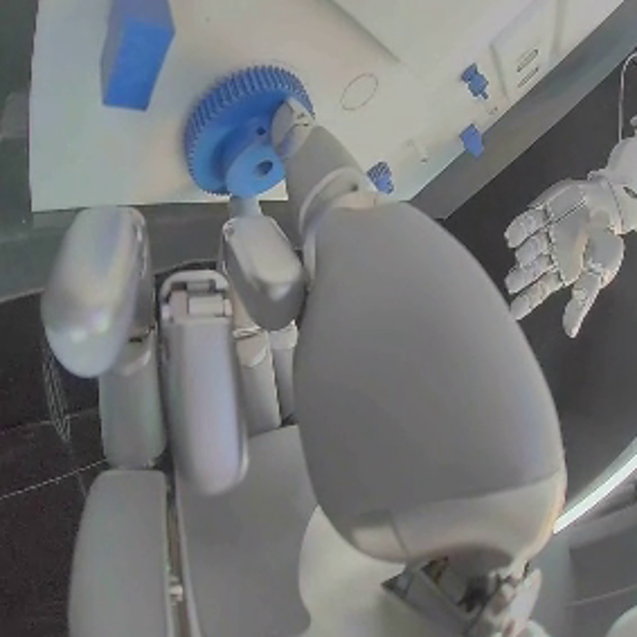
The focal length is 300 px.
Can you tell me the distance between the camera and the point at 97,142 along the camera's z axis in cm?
9.1

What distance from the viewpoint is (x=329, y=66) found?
0.115 m

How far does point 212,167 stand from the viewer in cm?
11.9

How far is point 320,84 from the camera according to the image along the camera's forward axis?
0.123m

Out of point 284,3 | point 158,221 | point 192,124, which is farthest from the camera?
point 158,221

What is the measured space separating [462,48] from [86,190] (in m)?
0.215

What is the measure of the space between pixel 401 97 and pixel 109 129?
16.3 cm

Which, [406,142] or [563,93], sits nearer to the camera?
[406,142]

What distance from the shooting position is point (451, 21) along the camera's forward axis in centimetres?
10.2

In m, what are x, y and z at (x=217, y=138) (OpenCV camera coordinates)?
(-0.041, -0.055, 0.107)

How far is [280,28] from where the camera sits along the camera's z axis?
0.086m

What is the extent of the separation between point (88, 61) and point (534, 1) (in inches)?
9.54

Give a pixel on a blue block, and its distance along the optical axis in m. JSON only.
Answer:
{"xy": [136, 39], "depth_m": 0.046}

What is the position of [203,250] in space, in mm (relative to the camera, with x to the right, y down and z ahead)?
(-89, -39, 222)

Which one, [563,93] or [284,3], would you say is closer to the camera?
[284,3]

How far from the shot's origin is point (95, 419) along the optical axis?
1.780ft

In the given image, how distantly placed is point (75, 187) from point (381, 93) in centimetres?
16.4

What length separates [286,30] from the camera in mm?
88

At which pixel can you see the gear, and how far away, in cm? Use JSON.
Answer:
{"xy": [244, 138], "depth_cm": 10.8}
